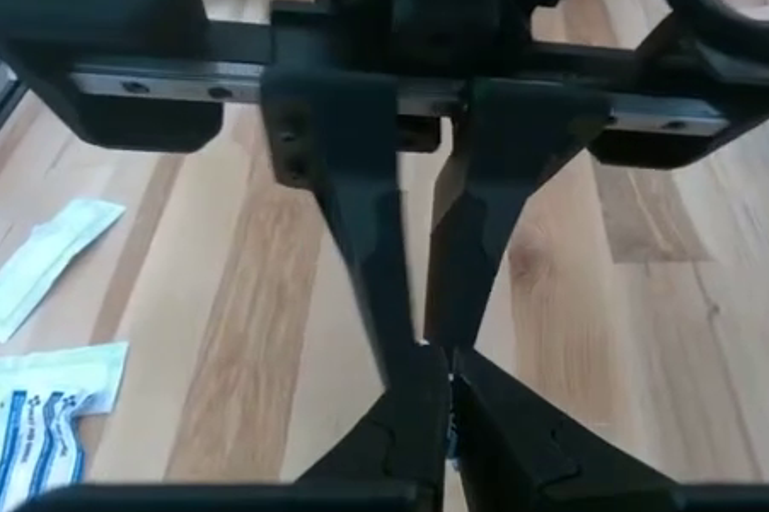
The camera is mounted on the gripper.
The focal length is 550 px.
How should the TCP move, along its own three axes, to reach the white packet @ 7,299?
19.7 cm left, then 4.9 cm down, then 14.4 cm forward
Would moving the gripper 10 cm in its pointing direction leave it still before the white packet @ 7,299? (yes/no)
yes
